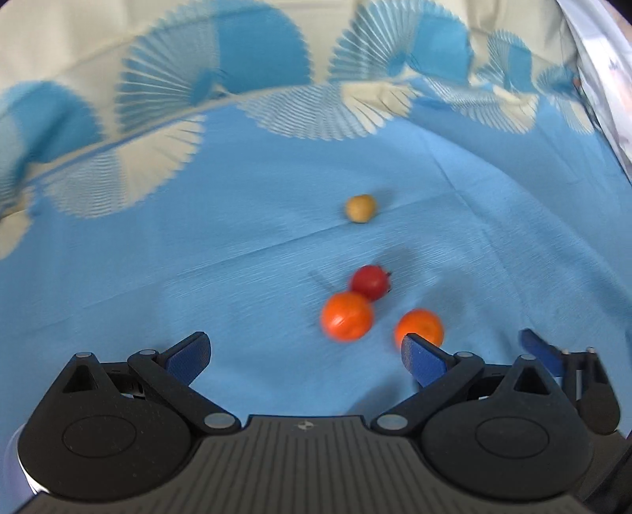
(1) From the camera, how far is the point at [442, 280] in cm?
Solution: Approximately 23.8 cm.
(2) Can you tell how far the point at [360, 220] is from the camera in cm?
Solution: Approximately 25.6 cm.
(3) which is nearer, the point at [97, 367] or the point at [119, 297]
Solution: The point at [97, 367].
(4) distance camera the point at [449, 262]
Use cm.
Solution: Approximately 24.6 cm.
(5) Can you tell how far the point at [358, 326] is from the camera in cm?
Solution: Approximately 20.1 cm.
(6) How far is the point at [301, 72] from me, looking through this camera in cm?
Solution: Approximately 33.9 cm.
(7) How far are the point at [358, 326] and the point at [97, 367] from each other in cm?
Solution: Approximately 16.5 cm.
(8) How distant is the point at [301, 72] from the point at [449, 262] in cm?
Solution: Approximately 30.8 cm.
